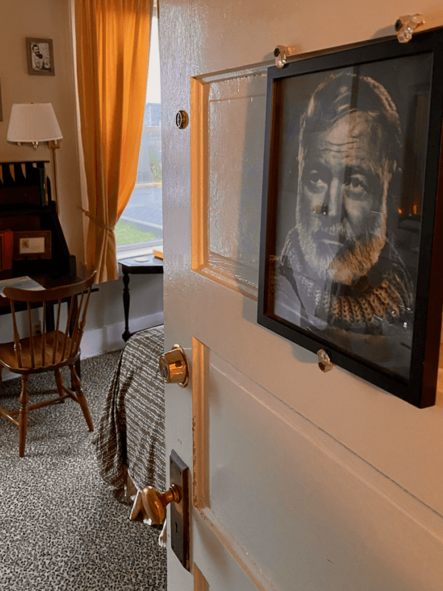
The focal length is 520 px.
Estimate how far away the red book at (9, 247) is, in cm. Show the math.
Edge pixels: (8, 230), (8, 269)
Actual size ≈ 24.4 cm
Size in pixels = 269 - 230 = 39 px
Distance = focal length · actual size / size in pixels = 520 · 24.4 / 39 = 325.3 cm
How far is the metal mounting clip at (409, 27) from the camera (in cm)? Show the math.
Edge pixels: (421, 14), (398, 41)
Actual size ≈ 2.5 cm
Size in pixels = √((421 - 398)² + (41 - 14)²) = 35 px
Distance = focal length · actual size / size in pixels = 520 · 2.5 / 35 = 37.1 cm
